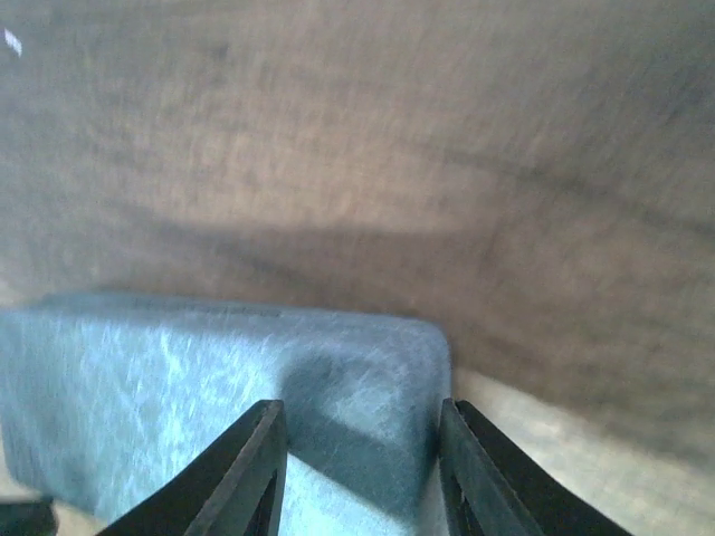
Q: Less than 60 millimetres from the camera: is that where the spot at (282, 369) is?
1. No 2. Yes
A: 1.
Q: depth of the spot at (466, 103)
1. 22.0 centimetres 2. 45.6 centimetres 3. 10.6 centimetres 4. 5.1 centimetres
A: 3.
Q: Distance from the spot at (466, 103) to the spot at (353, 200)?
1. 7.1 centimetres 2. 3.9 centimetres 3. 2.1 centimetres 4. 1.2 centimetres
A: 2.
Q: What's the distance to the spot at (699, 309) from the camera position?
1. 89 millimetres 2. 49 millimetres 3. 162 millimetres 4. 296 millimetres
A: 1.
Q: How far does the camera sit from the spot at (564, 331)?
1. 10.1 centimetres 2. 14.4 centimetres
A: 1.
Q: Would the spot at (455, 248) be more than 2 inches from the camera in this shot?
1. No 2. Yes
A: 2.
